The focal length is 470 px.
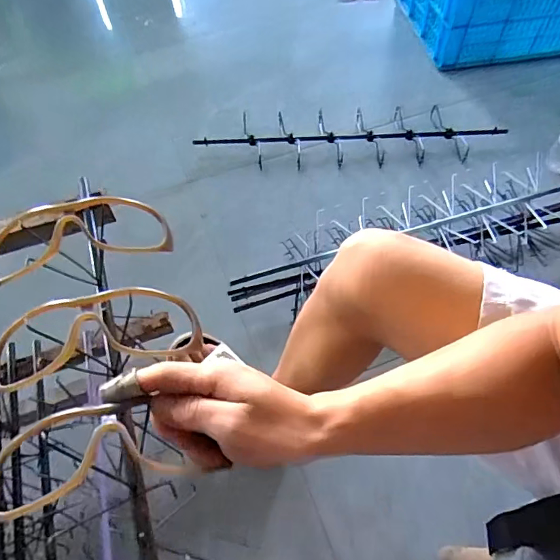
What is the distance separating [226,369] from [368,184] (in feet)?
2.74

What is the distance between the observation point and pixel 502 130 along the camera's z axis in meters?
1.09

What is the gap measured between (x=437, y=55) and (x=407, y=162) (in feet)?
1.31

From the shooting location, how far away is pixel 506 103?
1.20m

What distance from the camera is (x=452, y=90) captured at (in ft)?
3.95

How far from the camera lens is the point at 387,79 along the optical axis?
1.24 m

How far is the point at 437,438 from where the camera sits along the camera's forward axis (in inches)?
13.06

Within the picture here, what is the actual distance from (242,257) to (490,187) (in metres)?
0.53

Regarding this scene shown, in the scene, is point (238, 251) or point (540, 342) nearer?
point (540, 342)

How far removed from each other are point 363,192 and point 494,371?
757 millimetres

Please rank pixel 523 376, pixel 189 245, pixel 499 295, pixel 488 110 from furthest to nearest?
1. pixel 488 110
2. pixel 189 245
3. pixel 499 295
4. pixel 523 376

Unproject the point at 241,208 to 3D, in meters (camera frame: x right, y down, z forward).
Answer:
(-0.085, -0.158, 1.032)

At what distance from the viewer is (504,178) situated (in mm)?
933

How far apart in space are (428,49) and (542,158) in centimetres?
44.9

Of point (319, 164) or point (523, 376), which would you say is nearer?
point (523, 376)

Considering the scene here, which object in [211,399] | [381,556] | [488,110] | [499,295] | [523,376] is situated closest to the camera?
[211,399]

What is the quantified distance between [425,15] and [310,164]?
61.1 centimetres

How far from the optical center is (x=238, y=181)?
1.04 metres

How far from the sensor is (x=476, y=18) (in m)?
1.15

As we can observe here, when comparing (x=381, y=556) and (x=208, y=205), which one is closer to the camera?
(x=381, y=556)

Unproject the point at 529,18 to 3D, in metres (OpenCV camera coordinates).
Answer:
(0.630, -0.663, 1.182)

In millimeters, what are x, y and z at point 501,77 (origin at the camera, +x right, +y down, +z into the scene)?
(594, -545, 1255)

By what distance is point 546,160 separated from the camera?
1048 mm
